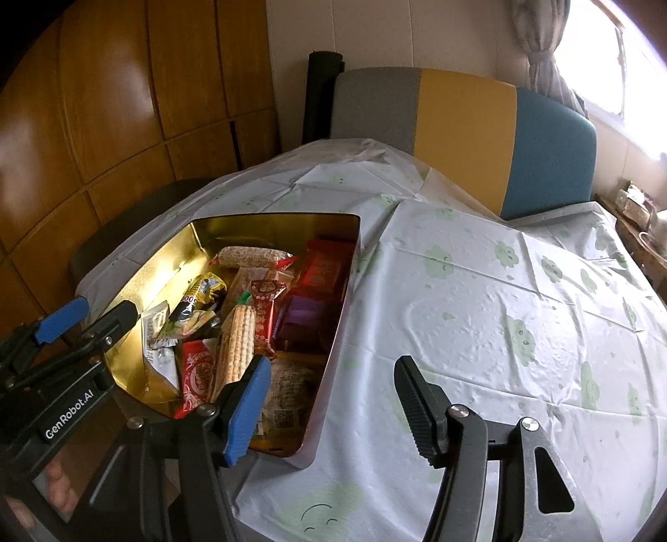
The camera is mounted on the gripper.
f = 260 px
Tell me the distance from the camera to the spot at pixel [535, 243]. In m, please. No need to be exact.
0.36

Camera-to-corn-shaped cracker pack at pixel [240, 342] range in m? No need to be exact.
0.18

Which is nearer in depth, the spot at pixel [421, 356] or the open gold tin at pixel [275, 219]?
spot at pixel [421, 356]

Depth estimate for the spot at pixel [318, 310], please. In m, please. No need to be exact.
0.22

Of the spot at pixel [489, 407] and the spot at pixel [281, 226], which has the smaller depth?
spot at pixel [489, 407]

